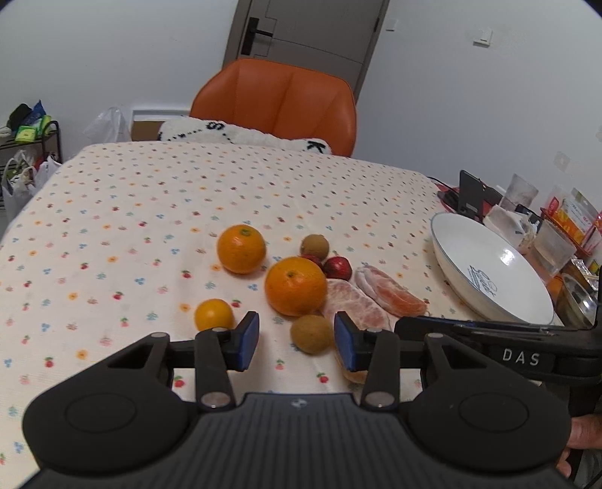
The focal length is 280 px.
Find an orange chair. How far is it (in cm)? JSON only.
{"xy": [278, 102], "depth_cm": 73.8}
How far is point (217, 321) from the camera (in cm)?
15.7
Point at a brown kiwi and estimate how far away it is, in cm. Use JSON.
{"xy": [311, 333], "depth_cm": 16.8}
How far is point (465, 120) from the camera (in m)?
0.924
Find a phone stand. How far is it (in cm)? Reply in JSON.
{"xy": [470, 192], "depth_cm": 46.3}
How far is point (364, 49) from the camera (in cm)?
140.6
